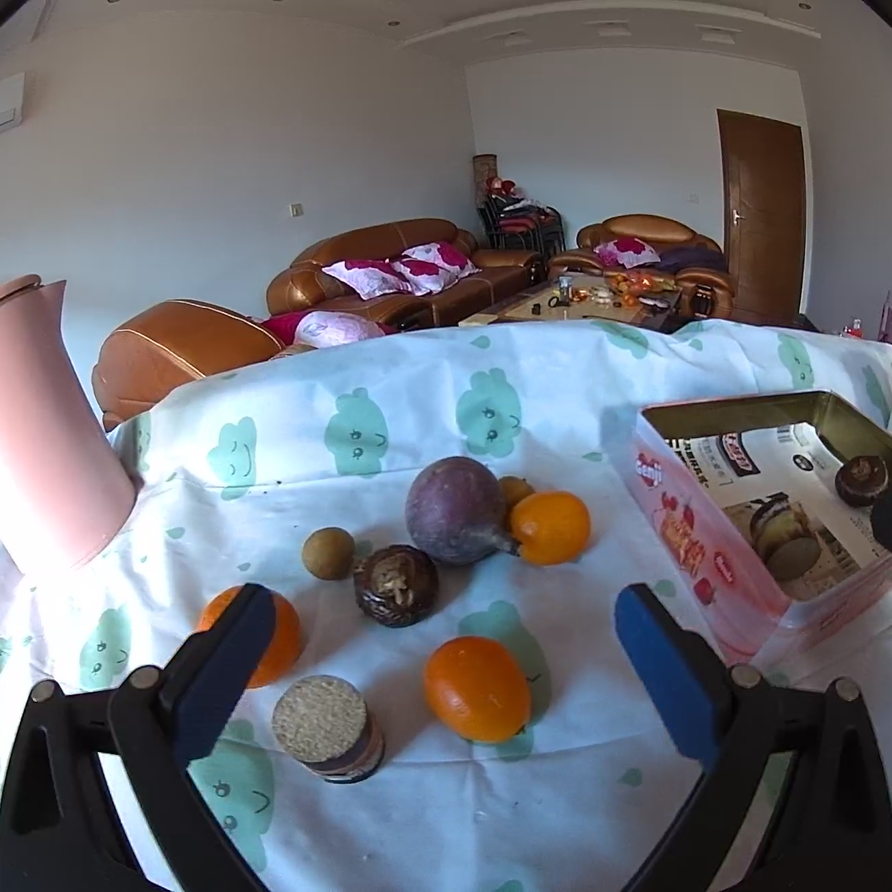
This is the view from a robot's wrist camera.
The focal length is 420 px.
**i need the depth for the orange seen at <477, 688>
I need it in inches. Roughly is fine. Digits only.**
5

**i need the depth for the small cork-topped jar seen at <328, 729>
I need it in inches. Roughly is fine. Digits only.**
4

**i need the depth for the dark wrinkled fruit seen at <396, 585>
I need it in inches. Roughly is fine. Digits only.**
7

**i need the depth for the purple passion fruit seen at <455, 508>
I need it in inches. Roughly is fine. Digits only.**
7

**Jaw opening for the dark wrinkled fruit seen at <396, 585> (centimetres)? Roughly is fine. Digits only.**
4

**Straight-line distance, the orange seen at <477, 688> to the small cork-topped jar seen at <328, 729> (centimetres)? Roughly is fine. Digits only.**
5

